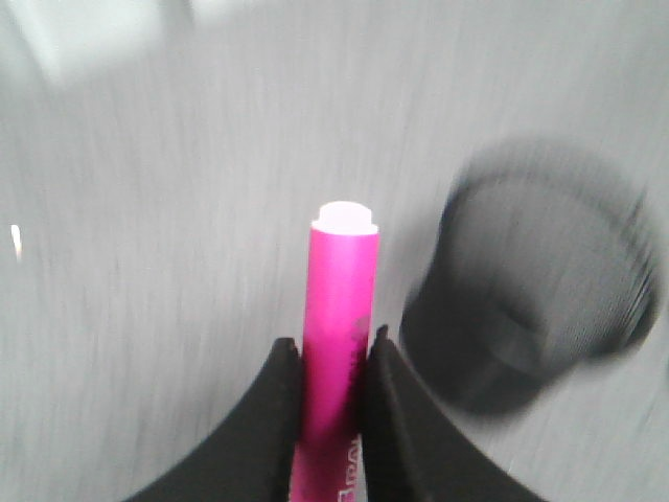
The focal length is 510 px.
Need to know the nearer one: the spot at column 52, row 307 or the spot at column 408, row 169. spot at column 52, row 307
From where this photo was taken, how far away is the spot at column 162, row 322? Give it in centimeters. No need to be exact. 27
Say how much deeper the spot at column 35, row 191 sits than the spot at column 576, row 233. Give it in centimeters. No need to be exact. 9
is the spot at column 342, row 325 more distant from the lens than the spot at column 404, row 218 Nope
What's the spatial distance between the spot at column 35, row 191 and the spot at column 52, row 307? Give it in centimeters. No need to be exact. 7
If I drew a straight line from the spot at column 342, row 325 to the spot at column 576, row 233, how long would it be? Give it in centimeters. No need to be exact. 15
